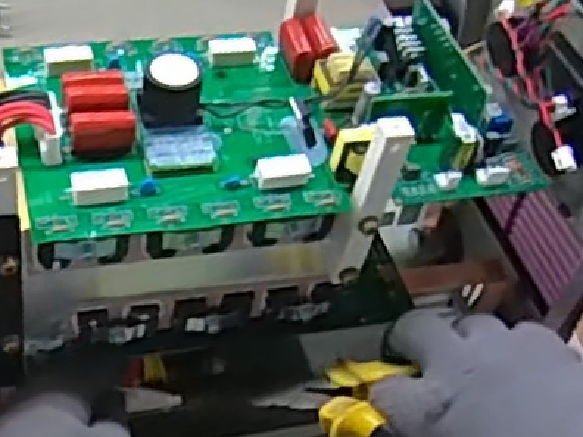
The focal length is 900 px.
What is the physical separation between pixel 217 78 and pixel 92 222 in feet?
0.363

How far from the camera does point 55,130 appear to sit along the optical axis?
1.209 ft

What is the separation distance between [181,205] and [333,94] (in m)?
0.097

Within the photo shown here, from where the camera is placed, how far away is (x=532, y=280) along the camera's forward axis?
0.526 meters

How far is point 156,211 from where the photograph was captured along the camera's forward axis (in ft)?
1.219

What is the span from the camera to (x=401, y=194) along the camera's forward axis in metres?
0.412

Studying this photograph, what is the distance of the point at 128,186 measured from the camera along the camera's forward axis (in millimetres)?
368

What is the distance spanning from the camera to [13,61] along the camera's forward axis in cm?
41.9

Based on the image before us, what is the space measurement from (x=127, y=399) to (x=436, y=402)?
0.160 metres

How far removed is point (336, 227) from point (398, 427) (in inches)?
3.75

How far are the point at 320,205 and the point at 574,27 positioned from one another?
14.8cm

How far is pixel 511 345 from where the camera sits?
1.411ft

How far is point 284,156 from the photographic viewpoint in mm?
391

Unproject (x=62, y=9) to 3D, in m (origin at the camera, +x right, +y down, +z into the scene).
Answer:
(-0.198, -0.181, 0.767)

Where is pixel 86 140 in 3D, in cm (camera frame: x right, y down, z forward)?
(-8.8, -3.4, 38.0)

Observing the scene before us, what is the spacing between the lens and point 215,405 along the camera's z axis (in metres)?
0.491

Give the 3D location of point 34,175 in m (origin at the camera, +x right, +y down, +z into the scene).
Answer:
(-0.108, -0.018, 0.369)

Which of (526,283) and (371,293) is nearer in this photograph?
(371,293)

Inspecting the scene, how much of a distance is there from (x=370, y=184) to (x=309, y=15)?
10.7 centimetres
